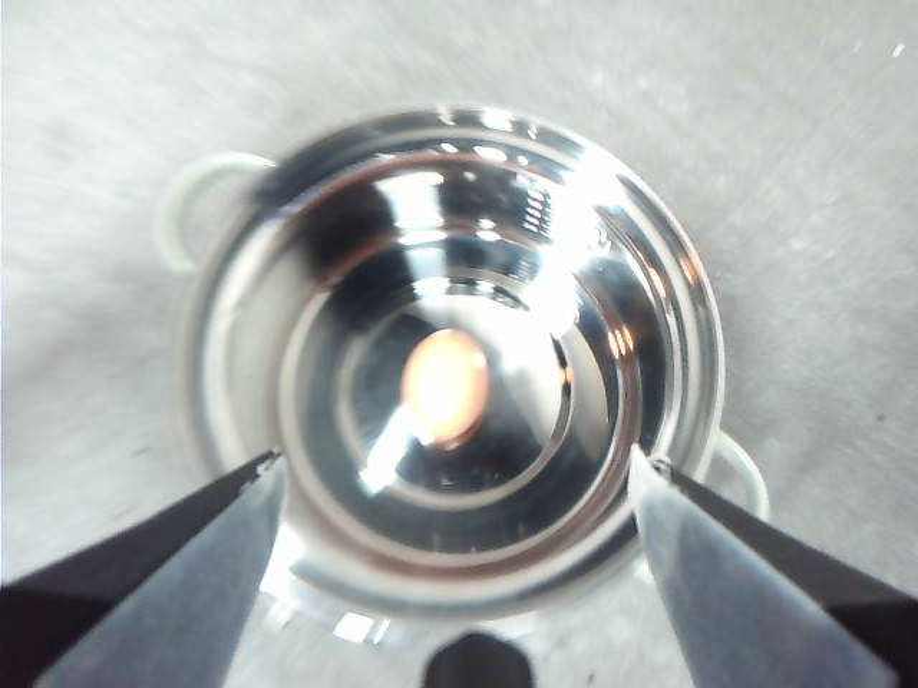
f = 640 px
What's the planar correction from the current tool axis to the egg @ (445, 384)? Left: 1.3cm, down: 7.9cm.
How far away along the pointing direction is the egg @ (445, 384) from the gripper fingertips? 20.9cm.
